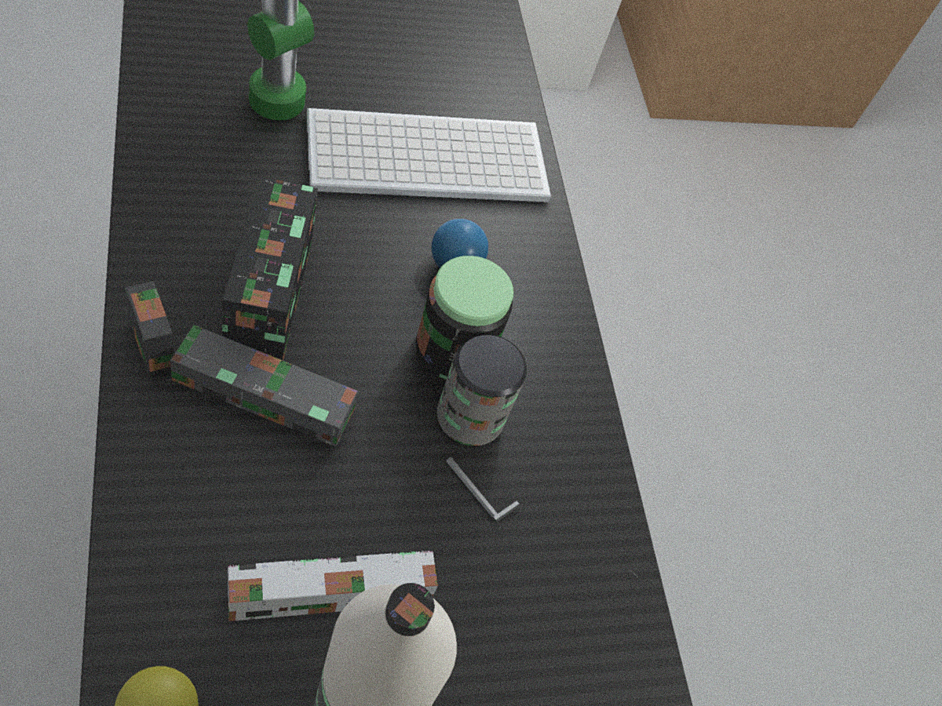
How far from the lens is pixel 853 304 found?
7.921 ft

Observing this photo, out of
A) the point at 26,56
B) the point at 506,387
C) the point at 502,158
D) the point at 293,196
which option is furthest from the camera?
the point at 26,56

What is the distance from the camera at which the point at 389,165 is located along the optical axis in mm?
1265

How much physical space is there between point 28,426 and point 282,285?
102.4cm

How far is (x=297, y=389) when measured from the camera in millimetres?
1039

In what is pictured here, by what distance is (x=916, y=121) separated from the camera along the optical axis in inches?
112.32

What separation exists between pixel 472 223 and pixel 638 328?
1.132 m

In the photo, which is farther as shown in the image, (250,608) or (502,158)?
(502,158)

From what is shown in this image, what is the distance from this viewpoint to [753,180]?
2.586m

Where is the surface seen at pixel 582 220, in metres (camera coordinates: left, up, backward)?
(-0.259, 0.308, -2.391)

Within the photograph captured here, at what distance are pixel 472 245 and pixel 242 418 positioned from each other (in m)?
0.321

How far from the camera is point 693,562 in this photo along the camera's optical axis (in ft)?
6.415

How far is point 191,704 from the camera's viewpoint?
0.842 meters

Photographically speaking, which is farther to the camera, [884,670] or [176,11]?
[884,670]

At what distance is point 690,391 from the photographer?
2.179 m

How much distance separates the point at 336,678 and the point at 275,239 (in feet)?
1.664

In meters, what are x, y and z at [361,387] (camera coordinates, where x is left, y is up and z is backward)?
(0.118, -0.037, -1.102)

